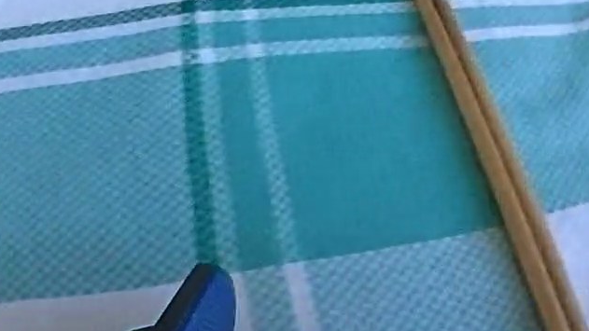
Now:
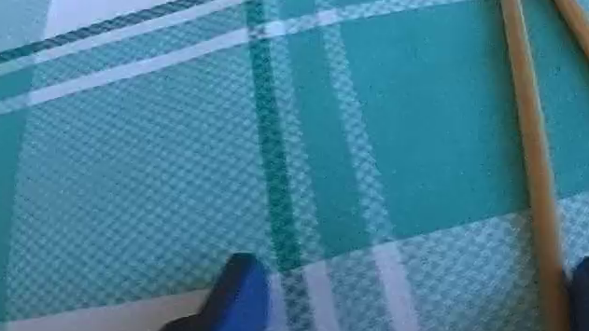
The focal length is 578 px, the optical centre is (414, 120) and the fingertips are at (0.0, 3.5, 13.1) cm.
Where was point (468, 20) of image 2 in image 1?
[377, 69]
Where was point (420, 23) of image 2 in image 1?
[336, 67]
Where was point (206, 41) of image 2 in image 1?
[143, 58]
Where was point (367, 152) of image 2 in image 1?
[281, 181]
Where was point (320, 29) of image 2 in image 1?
[247, 61]
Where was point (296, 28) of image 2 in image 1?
[226, 57]
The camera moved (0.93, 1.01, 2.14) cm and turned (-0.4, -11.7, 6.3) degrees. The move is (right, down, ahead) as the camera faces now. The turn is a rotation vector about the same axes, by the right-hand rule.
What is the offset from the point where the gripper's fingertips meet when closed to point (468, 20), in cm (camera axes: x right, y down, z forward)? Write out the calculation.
Same point in image 1: (377, 69)
Lens distortion: small
Without the rotation = (377, 69) rotated by (0.4, 11.7, -6.3) degrees = (490, 62)
Shift in y = 62 - 20 = 42 px
Pixels from centre = 62 - 120 = -58 px
Depth = (focal length * move down - pixels from centre * move ahead) / shift = (578 * 1.01 - (-58) * 2.14) / 42 = (583.78 - (-124.12)) / 42 = 707.9 / 42 = 16.9 cm
Right of the camera = (x - centre x) * depth / focal length = (468 - 414) * 16.9 / 578 = 1.6 cm
Down from the camera = (y - centre y) * depth / focal length = (20 - 120) * 16.9 / 578 = -2.9 cm
From the fingertips = (right, down, depth) - fingertips = (1.6, -2.9, 16.9) - (0.0, 3.5, 13.1) = (1.6, -6.4, 3.8) cm
Between the fingers? no
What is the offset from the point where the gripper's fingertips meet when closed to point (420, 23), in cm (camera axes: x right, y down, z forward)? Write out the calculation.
Same point in image 1: (336, 67)
Lens distortion: small
Without the rotation = (336, 67) rotated by (0.4, 11.7, -6.3) degrees = (449, 66)
Shift in y = 66 - 23 = 43 px
Pixels from centre = 66 - 120 = -54 px
Depth = (focal length * move down - pixels from centre * move ahead) / shift = (578 * 1.01 - (-54) * 2.14) / 43 = (583.78 - (-115.56)) / 43 = 699.34 / 43 = 16.3 cm
Right of the camera = (x - centre x) * depth / focal length = (420 - 414) * 16.3 / 578 = 0.2 cm
Down from the camera = (y - centre y) * depth / focal length = (23 - 120) * 16.3 / 578 = -2.7 cm
From the fingertips = (right, down, depth) - fingertips = (0.2, -2.7, 16.3) - (0.0, 3.5, 13.1) = (0.2, -6.2, 3.2) cm
Between the fingers? no
